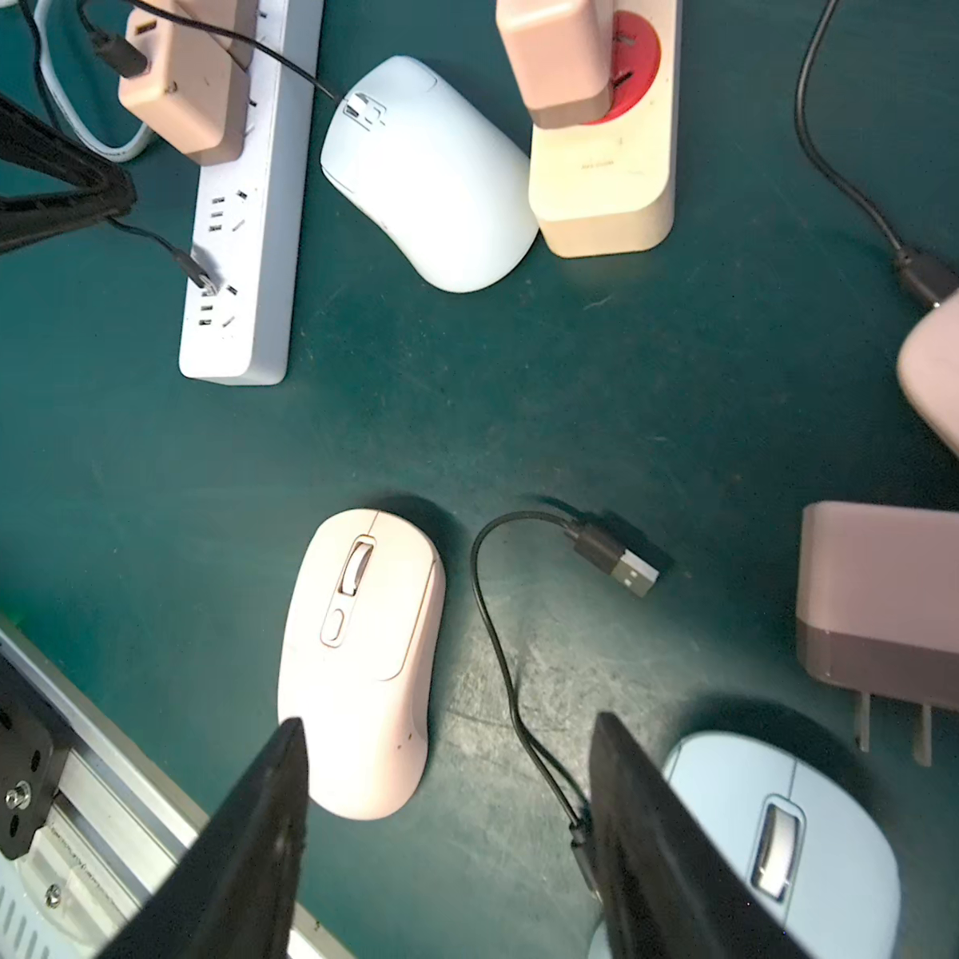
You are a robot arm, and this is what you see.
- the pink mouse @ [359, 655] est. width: 5.7 cm
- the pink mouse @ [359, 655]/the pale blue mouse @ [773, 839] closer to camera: the pale blue mouse
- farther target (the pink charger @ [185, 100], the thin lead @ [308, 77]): the thin lead
